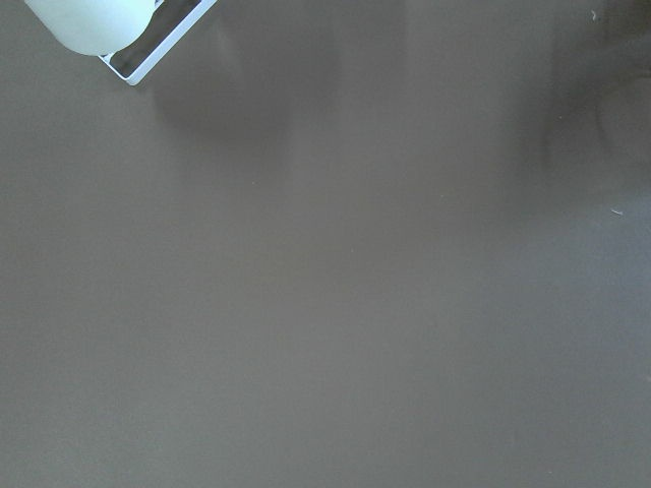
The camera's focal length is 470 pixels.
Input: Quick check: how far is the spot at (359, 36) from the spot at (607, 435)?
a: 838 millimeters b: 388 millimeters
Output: b
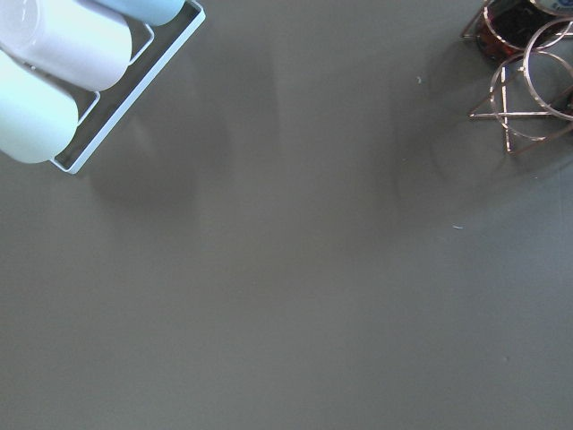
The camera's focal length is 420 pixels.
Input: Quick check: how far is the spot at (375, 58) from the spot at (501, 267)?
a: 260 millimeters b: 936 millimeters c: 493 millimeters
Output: a
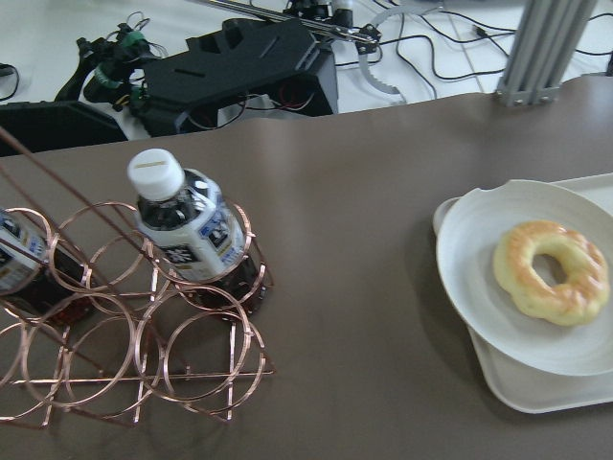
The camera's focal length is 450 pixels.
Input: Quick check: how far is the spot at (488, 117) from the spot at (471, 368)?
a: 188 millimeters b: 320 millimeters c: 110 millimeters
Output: b
